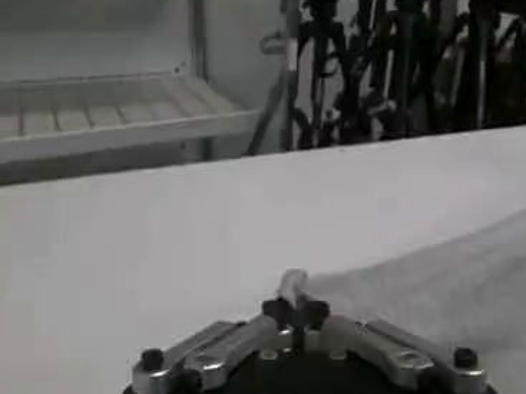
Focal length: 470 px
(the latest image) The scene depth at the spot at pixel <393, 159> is 22.9 inches.
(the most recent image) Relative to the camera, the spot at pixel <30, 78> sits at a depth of 42.9 inches.
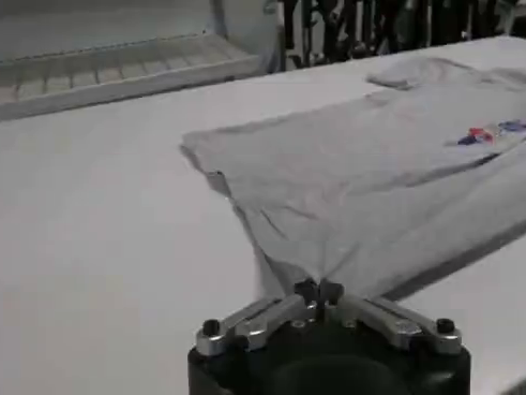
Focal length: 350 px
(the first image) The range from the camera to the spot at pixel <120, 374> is 10.7 inches.
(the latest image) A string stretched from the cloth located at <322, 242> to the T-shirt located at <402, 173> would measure 5.3 inches.
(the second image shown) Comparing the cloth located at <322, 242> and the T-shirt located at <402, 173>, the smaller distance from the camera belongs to the cloth.
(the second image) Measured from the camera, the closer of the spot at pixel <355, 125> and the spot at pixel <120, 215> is the spot at pixel <120, 215>.
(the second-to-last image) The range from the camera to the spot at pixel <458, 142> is 25.7 inches.
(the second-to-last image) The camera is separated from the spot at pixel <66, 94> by 41.3 inches.
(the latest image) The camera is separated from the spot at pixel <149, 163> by 16.9 inches.
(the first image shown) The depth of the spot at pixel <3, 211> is 17.2 inches.
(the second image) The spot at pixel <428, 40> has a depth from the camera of 51.7 inches.
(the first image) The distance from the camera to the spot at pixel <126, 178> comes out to 20.1 inches.
